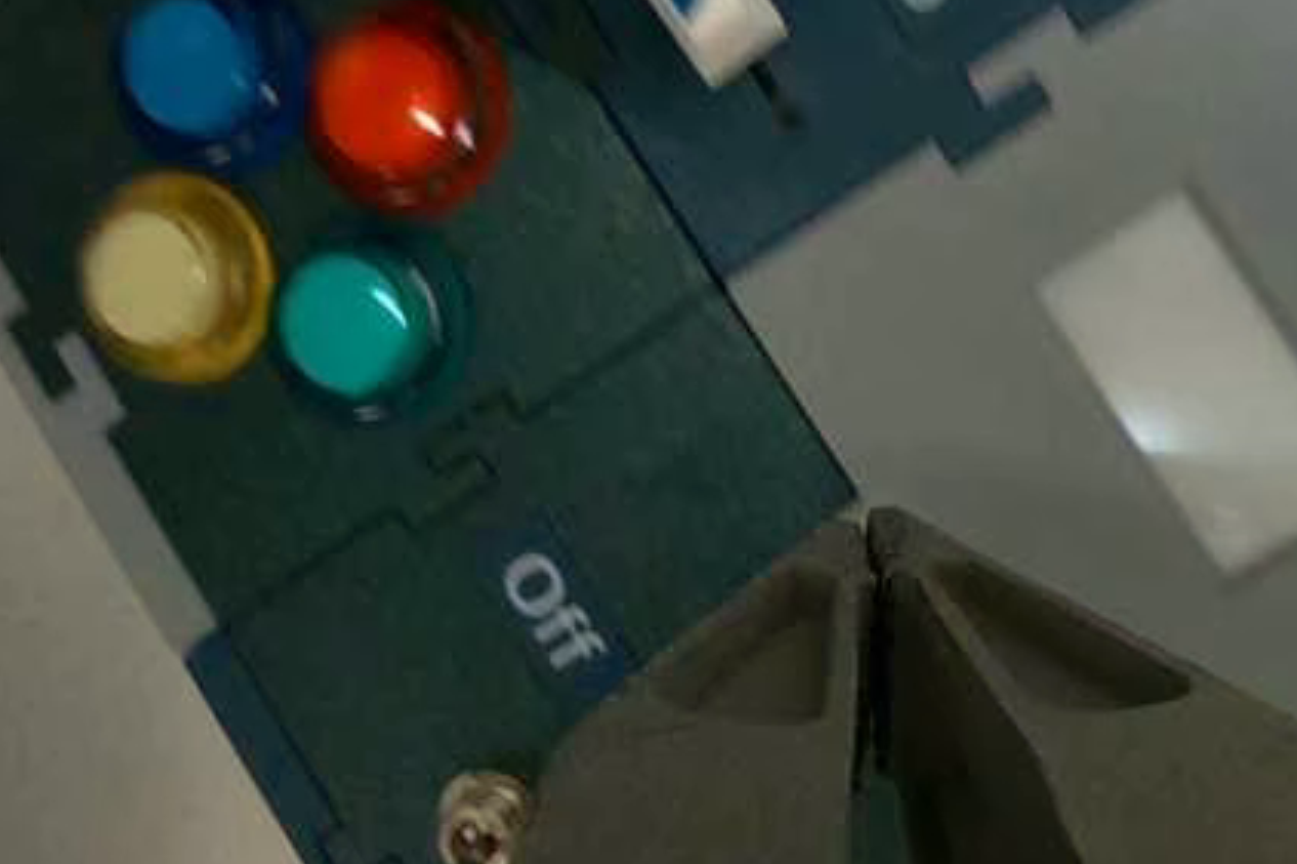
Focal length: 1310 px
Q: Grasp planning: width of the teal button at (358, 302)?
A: 2.4cm
